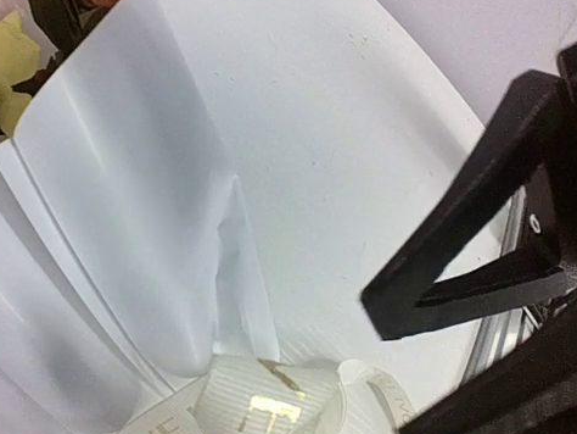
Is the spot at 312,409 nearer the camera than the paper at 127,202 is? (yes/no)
Yes
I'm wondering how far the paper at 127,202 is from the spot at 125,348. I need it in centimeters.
~4.7 centimeters
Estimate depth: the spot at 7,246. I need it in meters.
~0.099 meters
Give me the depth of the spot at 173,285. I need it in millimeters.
~126 millimeters
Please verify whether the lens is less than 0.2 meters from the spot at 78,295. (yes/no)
Yes
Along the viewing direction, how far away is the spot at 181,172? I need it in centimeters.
~13.3 centimeters
